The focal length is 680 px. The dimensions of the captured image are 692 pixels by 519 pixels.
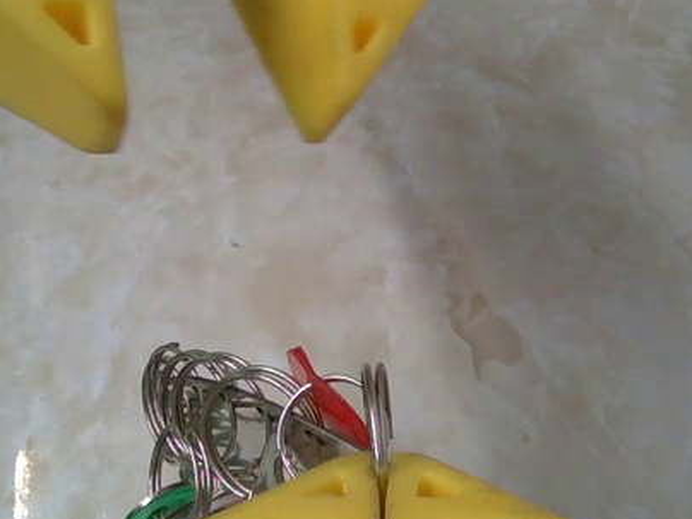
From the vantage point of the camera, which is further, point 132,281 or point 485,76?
point 485,76

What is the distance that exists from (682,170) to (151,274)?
0.935ft

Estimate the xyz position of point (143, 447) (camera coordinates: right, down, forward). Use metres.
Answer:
(-0.079, 0.073, 0.268)

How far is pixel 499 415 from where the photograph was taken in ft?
0.900

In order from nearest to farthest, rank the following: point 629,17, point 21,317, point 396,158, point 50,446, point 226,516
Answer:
point 226,516 < point 50,446 < point 21,317 < point 396,158 < point 629,17

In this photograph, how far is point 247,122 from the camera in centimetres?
38.6

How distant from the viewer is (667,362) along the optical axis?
0.288 meters

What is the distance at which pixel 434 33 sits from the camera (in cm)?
44.1

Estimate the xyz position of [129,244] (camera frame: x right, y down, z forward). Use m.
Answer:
(-0.105, -0.008, 0.332)

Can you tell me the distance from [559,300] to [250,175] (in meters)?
0.170

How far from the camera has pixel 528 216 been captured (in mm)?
341

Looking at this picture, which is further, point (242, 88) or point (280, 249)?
point (242, 88)

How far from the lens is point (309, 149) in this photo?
0.372 metres

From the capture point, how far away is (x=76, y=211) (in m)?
0.345

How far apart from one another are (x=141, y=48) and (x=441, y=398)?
298 mm

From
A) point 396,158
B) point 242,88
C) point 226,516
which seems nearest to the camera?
point 226,516

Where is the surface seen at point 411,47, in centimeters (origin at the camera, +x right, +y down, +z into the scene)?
(4.3, -13.8, 43.1)

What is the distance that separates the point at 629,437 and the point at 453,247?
0.383 ft

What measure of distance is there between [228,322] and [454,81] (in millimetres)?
211

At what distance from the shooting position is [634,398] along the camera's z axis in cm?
27.8

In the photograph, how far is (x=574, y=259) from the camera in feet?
1.061

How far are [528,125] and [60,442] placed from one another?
287 millimetres

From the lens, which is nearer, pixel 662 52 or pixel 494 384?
pixel 494 384
